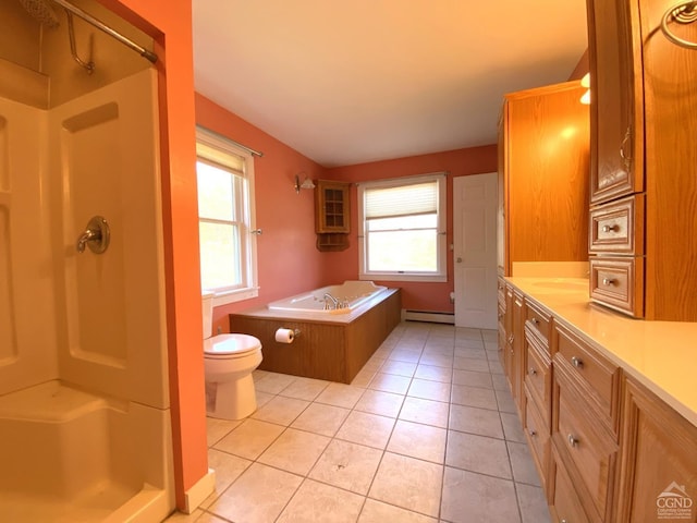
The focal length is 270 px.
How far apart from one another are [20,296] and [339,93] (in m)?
2.38

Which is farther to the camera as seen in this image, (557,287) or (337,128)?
(337,128)

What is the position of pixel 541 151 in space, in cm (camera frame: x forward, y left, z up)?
(191, -136, 77)

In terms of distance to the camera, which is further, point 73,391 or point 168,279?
point 73,391

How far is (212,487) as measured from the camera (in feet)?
3.96

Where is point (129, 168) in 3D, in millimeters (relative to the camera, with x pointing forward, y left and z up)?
(1092, 882, 374)

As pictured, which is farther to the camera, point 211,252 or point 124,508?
point 211,252

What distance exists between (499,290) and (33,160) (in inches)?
121

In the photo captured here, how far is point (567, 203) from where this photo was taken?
1.87 metres

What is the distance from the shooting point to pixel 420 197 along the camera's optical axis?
384 cm

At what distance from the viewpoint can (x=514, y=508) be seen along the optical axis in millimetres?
1107

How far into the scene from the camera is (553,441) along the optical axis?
1003 mm

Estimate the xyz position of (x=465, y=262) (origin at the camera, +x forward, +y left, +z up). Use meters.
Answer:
(3.52, -1.51, -0.01)

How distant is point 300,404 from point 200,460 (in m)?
0.79

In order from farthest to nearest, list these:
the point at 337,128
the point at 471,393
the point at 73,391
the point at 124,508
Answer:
the point at 337,128
the point at 471,393
the point at 73,391
the point at 124,508

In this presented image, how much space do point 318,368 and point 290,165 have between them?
8.04ft

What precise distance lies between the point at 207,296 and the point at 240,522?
1.28m

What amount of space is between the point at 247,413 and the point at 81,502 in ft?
2.61

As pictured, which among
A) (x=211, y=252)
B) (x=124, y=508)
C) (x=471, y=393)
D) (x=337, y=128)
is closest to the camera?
(x=124, y=508)

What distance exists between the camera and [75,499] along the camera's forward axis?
1130 mm

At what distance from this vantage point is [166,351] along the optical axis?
1.07 m

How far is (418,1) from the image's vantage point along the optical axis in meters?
1.45

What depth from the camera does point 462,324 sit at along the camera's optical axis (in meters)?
3.54
